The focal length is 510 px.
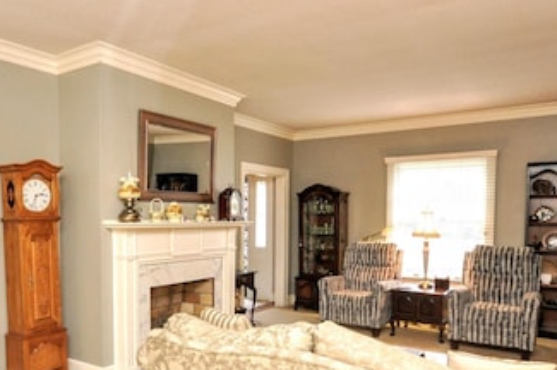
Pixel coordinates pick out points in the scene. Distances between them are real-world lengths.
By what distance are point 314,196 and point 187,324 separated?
4.80m

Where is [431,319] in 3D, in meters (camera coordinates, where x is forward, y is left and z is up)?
(5.71, -1.66, -1.51)

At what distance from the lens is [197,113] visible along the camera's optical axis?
489 cm

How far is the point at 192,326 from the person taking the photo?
2.57 metres

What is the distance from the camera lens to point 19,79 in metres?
3.86

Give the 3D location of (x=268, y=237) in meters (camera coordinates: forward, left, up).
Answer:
(7.53, 0.18, -0.80)

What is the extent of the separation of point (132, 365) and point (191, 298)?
1.16m

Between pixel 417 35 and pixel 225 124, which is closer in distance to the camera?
pixel 417 35

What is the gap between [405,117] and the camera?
6.77 m

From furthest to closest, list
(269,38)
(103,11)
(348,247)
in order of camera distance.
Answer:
1. (348,247)
2. (269,38)
3. (103,11)

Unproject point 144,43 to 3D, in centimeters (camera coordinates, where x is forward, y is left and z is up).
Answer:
(378, 100, 103)

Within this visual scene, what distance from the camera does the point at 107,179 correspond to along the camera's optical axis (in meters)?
3.90

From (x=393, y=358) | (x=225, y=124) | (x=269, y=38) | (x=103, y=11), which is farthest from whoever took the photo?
(x=225, y=124)

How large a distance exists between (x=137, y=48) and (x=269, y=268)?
434cm

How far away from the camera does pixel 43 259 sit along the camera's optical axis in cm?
368

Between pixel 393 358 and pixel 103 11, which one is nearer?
pixel 393 358

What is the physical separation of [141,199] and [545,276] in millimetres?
4590

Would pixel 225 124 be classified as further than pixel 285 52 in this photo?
Yes

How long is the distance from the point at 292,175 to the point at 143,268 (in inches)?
155

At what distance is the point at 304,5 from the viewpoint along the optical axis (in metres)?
3.22

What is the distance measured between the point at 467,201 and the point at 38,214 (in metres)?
5.05

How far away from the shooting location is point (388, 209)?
694 centimetres

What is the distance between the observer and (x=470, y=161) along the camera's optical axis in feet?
21.6
